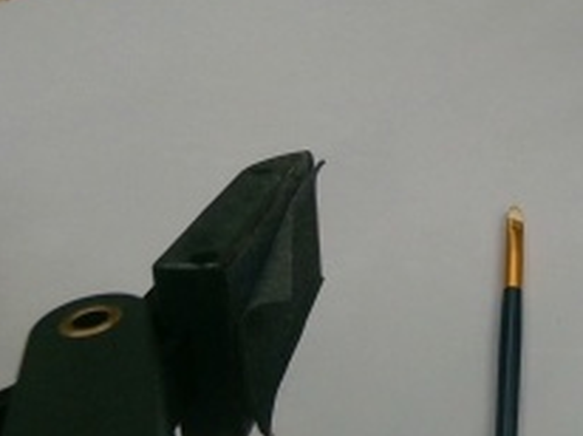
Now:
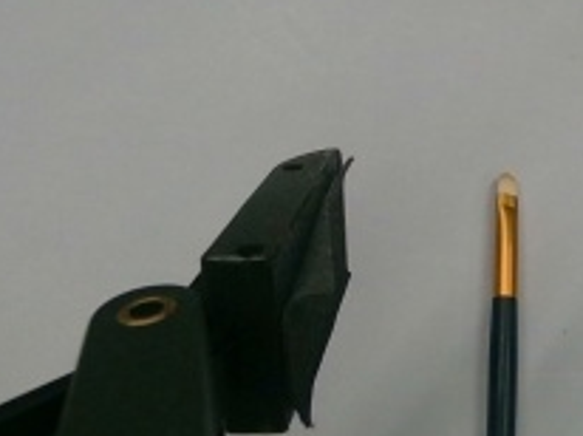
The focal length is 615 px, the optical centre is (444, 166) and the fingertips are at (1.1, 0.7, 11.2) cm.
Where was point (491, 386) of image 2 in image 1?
[499, 378]
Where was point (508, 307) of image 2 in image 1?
[514, 301]
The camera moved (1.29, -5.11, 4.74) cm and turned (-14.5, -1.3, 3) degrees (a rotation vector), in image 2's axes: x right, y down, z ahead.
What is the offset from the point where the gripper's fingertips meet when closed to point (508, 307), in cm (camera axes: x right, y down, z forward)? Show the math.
Match in image 1: (514, 301)
Lens distortion: small
Corrected for the turn = (514, 301) rotated by (14.5, 1.3, -3) degrees = (529, 139)
Shift in y = 139 - 307 = -168 px
Pixels from centre = 139 - 166 = -27 px
Depth = (focal length * move down - pixels from centre * move ahead) / shift = (615 * (-5.11) - (-27) * 4.74) / (-168) = (-3142.65 - (-127.98)) / (-168) = -3014.67 / (-168) = 17.9 cm
Right of the camera = (x - centre x) * depth / focal length = (508 - 444) * 17.9 / 615 = 1.9 cm
Down from the camera = (y - centre y) * depth / focal length = (307 - 166) * 17.9 / 615 = 4.1 cm
From the fingertips = (right, down, depth) - fingertips = (1.9, 4.1, 17.9) - (1.1, 0.7, 11.2) = (0.8, 3.4, 6.7) cm
Between the fingers? no
